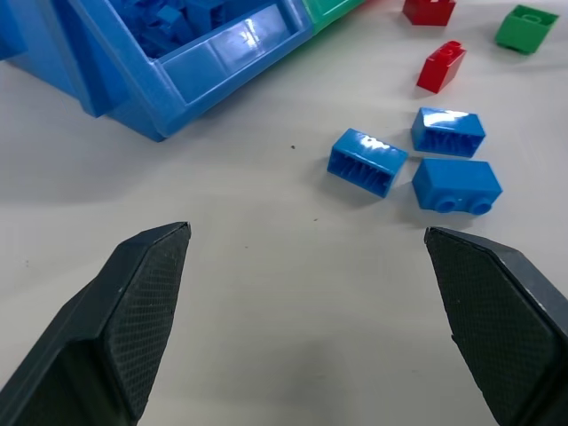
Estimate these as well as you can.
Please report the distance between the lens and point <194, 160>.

18.1 centimeters

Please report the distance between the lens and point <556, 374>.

5.7 centimeters

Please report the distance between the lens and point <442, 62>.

22.2 centimeters

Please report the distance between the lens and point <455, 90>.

23.7 centimeters

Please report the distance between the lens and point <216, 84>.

16.8 centimeters

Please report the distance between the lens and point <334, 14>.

23.2 centimeters

